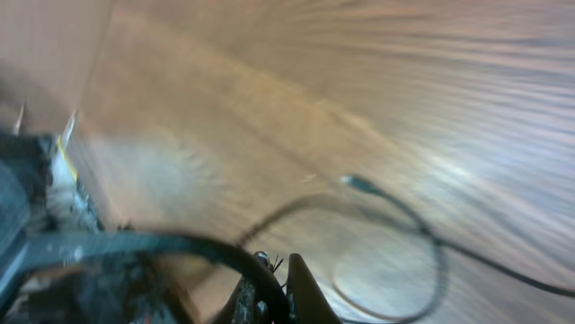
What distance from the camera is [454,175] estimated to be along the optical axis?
26.1 cm

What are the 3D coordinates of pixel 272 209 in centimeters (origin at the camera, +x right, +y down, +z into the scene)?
(-1.6, 6.2, 37.1)

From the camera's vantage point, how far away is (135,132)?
58.9 cm

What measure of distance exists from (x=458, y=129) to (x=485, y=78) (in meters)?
0.049

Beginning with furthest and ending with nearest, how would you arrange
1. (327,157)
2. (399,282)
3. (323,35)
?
1. (323,35)
2. (327,157)
3. (399,282)

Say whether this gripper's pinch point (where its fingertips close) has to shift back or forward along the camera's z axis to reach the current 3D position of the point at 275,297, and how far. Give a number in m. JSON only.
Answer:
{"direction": "back", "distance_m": 0.023}

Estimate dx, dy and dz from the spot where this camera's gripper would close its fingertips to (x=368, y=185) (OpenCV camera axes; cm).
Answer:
(8.8, -0.9, 20.9)

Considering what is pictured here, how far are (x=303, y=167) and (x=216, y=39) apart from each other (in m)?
0.275

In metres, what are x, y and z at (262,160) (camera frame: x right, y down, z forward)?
(-0.029, 0.000, 0.389)

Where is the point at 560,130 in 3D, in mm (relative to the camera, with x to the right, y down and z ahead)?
(213, -24, 224)

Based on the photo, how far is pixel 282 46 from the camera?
392 millimetres

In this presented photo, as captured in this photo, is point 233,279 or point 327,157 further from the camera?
point 233,279

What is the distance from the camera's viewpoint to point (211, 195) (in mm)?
438

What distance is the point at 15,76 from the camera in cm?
65.8

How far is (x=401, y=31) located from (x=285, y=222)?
9.82 inches

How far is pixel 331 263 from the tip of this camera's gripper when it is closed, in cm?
24.1

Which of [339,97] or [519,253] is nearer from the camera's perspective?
[519,253]

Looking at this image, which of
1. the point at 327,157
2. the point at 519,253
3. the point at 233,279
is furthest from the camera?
the point at 233,279

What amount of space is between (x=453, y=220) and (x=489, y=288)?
0.191 ft

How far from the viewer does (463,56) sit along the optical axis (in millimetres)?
267

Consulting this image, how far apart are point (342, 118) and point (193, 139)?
0.857 ft

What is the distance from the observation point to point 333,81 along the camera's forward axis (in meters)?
0.342

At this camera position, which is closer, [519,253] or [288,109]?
[519,253]

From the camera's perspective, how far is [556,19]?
0.233 m

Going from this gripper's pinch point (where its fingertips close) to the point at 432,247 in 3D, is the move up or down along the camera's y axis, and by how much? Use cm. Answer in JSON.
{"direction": "down", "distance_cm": 4.5}

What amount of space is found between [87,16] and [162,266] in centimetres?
63.4

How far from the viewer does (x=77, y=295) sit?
360 millimetres
